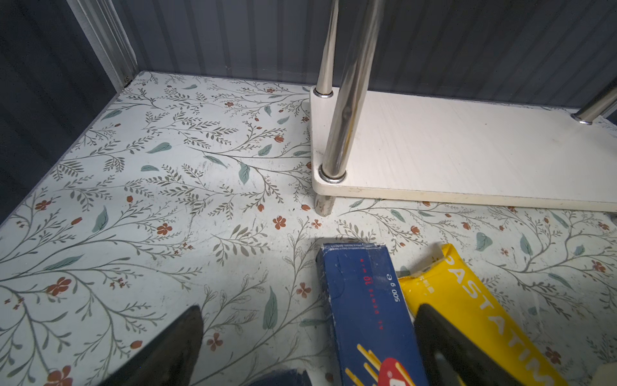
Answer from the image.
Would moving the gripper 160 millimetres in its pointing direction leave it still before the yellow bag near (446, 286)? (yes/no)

no

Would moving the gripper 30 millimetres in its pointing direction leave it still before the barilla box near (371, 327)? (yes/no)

yes

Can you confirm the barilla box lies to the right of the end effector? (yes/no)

yes

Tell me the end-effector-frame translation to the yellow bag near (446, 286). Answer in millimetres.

right 137 millimetres, then down 84 millimetres, then forward 89 millimetres

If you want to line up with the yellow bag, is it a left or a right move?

right

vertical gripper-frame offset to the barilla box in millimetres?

down 80 millimetres

